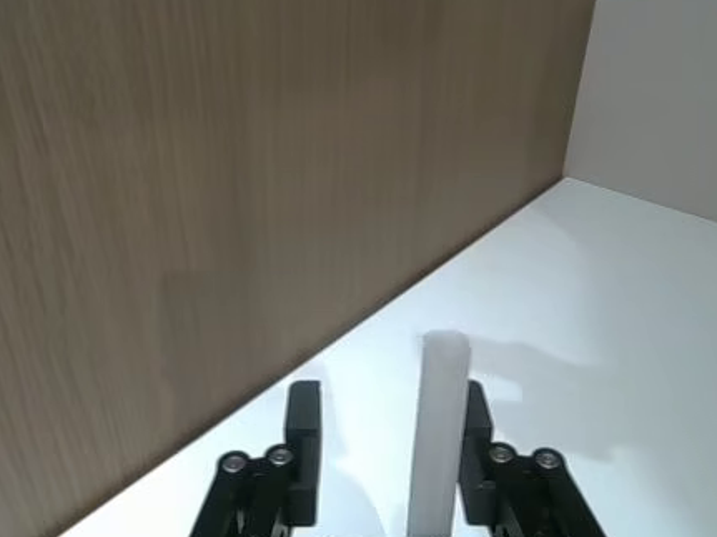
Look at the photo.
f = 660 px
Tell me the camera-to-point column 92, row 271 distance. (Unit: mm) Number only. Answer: 296
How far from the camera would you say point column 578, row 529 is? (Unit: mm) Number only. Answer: 143
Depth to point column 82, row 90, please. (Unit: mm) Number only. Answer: 261
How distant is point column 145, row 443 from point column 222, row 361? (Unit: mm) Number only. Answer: 63
